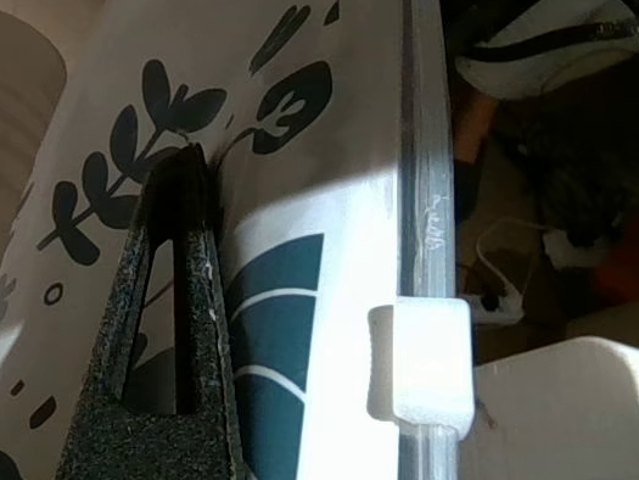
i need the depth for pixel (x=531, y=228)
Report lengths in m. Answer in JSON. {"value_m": 1.805}
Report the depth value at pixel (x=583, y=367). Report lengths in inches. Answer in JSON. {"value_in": 10.2}
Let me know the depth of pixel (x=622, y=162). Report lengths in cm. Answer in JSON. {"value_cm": 180.7}
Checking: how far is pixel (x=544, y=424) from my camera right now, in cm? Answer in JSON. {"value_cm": 26.5}
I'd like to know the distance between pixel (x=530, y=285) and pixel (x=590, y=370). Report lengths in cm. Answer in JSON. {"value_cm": 150.2}
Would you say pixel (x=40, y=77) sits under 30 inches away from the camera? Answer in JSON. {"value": true}
